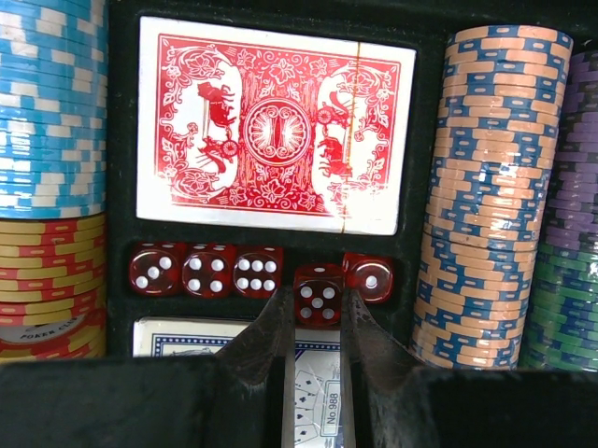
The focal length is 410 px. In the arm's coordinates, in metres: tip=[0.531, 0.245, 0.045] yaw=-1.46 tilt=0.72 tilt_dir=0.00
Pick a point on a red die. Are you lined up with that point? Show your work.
Red die: at (319, 280)
Spot straight below the gripper: (319, 300)
Gap right in the picture ≈ 0.000 m
Gap up in the picture ≈ 0.008 m
Picture right, in the arm's axes = (cos(yaw), sin(yaw)) = (cos(-1.46), sin(-1.46)) = (0.111, -0.994)
Picture up, in the arm's axes = (-sin(yaw), cos(yaw)) = (0.994, 0.111)
Move = gap right * picture right + gap up * picture up = 0.000 * (0.111, -0.994) + 0.008 * (0.994, 0.111) = (0.008, 0.001) m
New position = tip + move = (0.531, 0.245) + (0.008, 0.001) = (0.539, 0.246) m
Distance to move = sqrt(0.008^2 + 0.001^2) = 0.008 m
Lined up (within 0.02 m)? 0.008 < 0.02, so yes
